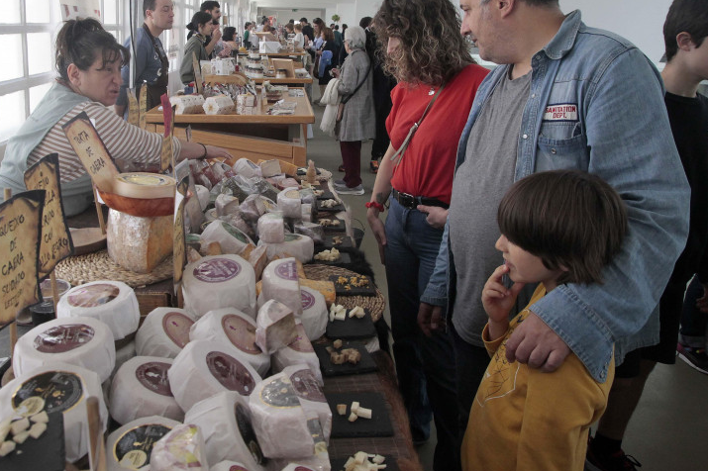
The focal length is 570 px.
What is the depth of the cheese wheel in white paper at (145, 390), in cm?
91.4
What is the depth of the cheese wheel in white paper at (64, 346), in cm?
92.1
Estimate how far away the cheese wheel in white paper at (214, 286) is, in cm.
119.6
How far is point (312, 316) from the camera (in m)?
1.316
